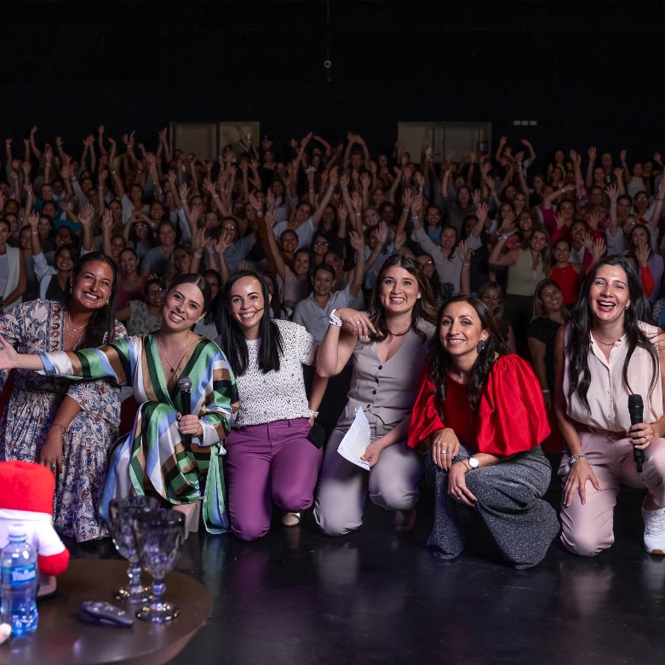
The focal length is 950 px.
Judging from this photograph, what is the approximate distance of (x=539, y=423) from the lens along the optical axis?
3.64m

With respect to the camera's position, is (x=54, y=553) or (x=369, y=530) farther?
(x=369, y=530)

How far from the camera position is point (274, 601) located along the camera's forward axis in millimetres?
3248

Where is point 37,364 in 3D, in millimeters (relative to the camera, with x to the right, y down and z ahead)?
(-1108, 118, 3575)

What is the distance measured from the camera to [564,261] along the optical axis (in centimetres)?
721

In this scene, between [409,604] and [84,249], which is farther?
[84,249]

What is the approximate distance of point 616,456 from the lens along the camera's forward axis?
12.6ft

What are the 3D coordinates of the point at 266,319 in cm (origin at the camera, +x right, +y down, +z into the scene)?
(-28, -5, 403)

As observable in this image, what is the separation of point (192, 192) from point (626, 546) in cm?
627

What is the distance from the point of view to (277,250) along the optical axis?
7.21m

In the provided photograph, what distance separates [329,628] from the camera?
3036 millimetres

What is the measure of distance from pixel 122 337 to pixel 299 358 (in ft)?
2.48

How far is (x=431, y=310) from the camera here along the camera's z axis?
4122 millimetres

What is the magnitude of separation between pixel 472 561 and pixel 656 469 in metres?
0.78

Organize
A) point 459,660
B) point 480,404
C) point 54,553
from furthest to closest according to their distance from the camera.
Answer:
point 480,404 > point 459,660 > point 54,553

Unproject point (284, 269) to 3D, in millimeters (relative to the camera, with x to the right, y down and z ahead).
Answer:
(-357, -472, 7128)

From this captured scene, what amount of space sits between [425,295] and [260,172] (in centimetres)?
729

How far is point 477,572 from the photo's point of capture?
3541 millimetres

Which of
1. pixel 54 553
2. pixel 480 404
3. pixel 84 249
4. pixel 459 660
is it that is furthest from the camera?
pixel 84 249

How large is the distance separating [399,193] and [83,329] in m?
6.10

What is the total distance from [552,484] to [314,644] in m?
2.12

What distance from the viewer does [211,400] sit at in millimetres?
3821

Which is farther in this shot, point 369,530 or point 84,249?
point 84,249
